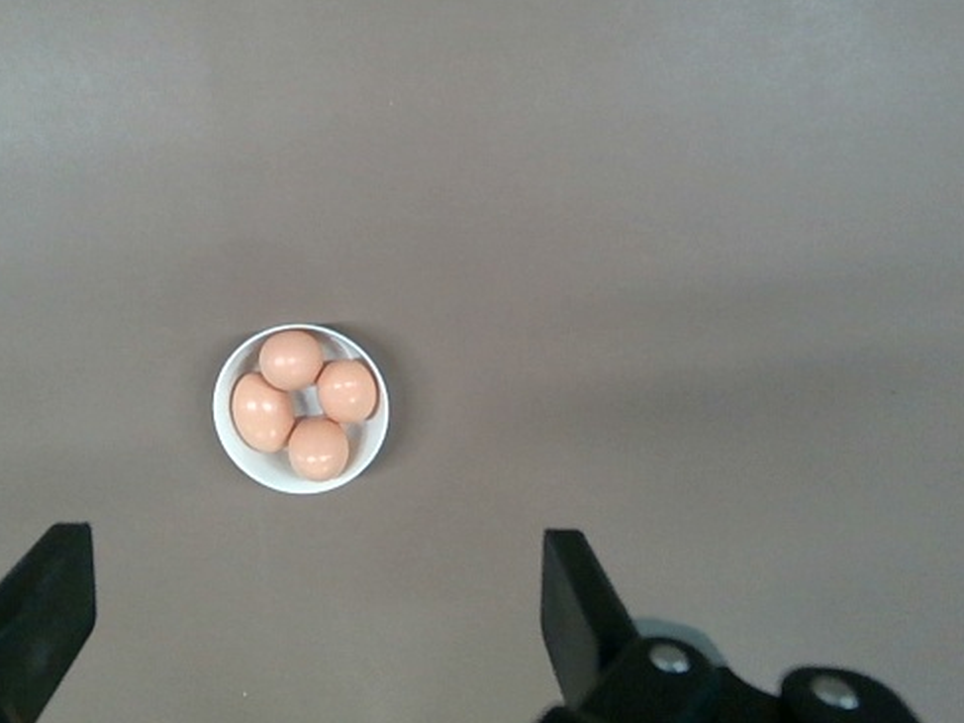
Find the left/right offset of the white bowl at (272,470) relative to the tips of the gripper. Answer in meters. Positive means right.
-0.057
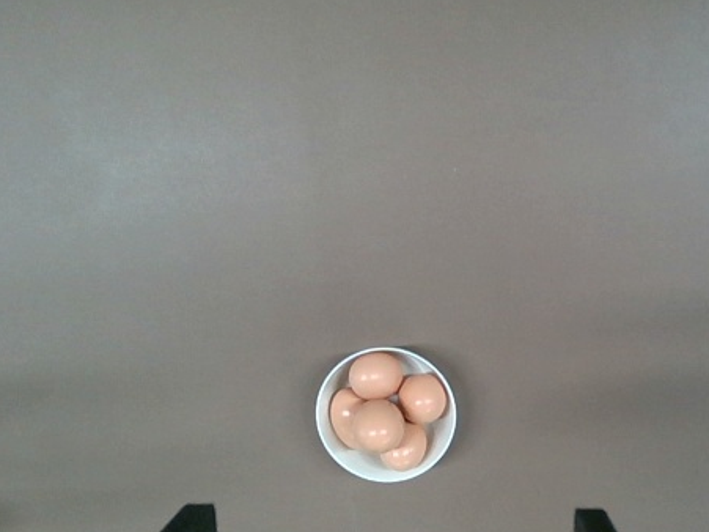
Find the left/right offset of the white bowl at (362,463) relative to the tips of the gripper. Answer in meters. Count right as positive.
-0.054
